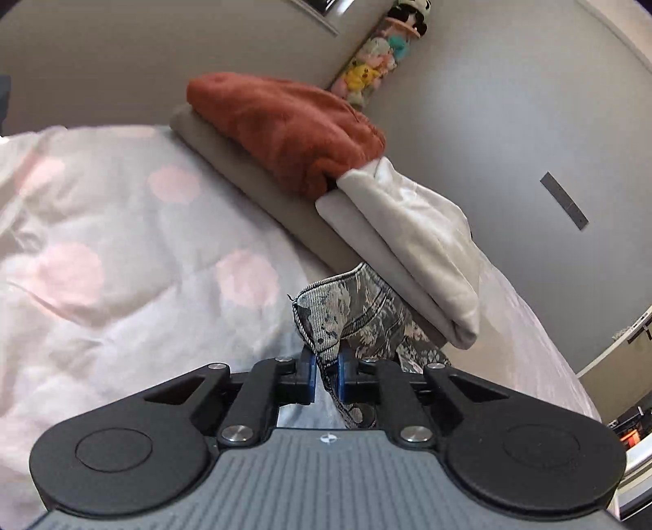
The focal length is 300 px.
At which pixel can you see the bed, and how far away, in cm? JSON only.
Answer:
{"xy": [102, 228], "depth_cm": 21.2}

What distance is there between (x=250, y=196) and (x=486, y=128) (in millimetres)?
1580

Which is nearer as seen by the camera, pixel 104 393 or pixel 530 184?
pixel 104 393

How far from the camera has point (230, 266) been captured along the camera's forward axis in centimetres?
28.3

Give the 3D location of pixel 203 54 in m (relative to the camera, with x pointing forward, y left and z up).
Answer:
(0.895, 0.494, 0.862)

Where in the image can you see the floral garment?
(346, 310)

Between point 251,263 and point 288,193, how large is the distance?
10.5 cm

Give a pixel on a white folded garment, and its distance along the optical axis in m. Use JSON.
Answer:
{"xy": [412, 245], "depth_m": 0.325}

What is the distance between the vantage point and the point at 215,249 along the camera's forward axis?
0.29 m

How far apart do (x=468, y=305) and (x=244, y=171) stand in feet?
1.04

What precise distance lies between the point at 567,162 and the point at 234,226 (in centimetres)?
181.6

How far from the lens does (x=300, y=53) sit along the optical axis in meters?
1.23

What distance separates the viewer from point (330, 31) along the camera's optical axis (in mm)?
1205

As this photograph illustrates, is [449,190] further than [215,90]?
Yes

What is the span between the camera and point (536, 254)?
1.49m

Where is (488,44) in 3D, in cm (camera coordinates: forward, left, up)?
(120.9, -90.9, 131.8)

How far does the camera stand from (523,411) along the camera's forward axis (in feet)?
0.20

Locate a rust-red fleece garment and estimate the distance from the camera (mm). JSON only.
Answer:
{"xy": [285, 126], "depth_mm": 315}

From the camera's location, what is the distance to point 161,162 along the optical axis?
0.32 meters

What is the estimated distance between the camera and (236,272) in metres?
0.28

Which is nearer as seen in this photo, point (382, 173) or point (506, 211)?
point (382, 173)
